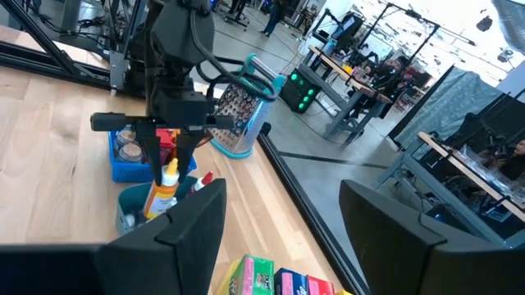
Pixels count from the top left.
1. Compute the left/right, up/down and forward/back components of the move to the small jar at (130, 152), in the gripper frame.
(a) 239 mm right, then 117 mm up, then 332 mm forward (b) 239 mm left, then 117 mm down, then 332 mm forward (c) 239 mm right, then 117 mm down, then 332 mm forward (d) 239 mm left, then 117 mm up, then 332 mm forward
(b) 239 mm left, then 117 mm down, then 332 mm forward
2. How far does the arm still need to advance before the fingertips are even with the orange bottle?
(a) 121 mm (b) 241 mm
(b) 241 mm
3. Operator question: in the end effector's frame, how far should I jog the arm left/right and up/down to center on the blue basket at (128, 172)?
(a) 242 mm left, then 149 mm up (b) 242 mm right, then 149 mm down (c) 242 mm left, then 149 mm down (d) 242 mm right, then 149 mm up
(c) 242 mm left, then 149 mm down
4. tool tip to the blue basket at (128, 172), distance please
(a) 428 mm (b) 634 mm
(a) 428 mm
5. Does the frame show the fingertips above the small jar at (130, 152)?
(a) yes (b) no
(b) no
